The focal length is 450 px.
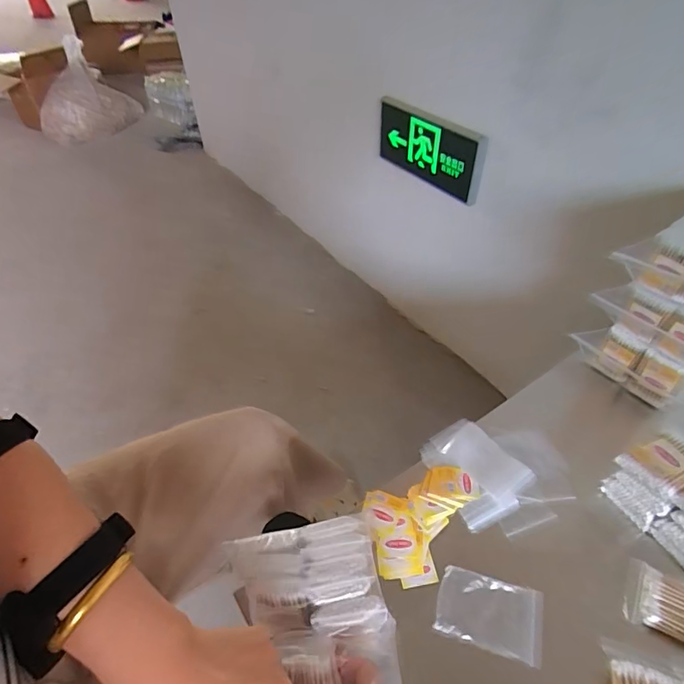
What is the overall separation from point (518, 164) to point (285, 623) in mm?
955

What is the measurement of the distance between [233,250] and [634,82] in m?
1.531

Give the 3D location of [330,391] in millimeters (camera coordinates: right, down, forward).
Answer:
(-34, 140, 1260)

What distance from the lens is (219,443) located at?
1.726 ft

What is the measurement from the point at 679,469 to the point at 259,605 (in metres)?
0.437

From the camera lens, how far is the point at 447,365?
1261 mm

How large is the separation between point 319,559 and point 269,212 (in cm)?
168.1

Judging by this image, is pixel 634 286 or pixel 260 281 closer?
pixel 634 286

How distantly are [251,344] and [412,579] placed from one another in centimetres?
112.4

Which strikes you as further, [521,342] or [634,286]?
[521,342]

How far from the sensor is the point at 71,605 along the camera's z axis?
27.3 centimetres

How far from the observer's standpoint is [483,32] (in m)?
0.801

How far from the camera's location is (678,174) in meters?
0.744

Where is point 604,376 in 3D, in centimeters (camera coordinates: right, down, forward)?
(38.9, 5.1, 66.1)

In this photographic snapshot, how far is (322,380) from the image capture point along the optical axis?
1.283 m

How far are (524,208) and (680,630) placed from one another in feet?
2.731

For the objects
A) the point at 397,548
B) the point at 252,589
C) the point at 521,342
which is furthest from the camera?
the point at 521,342

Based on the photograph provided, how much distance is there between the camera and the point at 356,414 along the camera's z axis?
1.201 m

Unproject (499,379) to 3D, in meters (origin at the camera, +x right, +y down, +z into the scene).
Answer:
(0.419, 0.100, 1.187)

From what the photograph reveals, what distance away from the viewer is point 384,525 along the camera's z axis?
51.5 centimetres

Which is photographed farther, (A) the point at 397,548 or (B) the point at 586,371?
(B) the point at 586,371

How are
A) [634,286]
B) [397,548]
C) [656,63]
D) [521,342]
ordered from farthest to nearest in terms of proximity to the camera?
[521,342]
[656,63]
[634,286]
[397,548]

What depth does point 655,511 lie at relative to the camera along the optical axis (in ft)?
1.547
